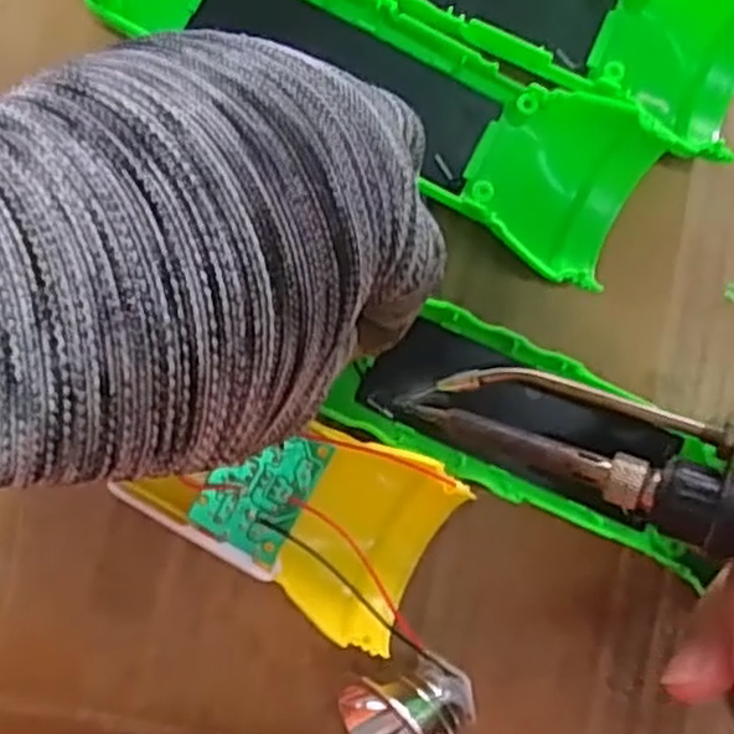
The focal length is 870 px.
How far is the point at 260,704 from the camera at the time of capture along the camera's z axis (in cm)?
25.6

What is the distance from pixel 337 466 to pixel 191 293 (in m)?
0.119

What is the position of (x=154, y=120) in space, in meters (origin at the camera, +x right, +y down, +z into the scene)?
(-0.037, -0.043, 0.147)

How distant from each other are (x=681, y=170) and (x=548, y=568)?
0.131m

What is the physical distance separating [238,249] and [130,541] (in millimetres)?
133

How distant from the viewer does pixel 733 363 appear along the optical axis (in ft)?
0.911

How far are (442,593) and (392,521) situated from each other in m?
0.028

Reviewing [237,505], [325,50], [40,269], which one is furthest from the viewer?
[325,50]

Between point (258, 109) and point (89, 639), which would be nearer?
point (258, 109)

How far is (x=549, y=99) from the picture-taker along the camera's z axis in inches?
9.69

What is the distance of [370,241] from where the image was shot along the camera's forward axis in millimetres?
157

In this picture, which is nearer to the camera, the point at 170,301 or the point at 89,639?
the point at 170,301

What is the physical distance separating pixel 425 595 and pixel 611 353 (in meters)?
0.093

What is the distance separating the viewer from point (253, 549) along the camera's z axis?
226mm

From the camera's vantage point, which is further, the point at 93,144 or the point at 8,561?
the point at 8,561

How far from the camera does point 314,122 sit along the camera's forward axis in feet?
0.500

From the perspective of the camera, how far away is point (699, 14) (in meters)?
0.259

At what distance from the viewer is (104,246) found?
137 mm

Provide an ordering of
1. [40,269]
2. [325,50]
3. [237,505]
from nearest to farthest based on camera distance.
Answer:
[40,269] → [237,505] → [325,50]

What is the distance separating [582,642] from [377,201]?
17.0cm

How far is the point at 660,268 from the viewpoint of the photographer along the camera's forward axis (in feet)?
0.905

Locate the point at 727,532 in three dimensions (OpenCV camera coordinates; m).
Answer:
(0.084, 0.038, 0.209)

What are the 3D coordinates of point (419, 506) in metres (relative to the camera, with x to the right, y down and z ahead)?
(0.015, 0.040, 0.253)
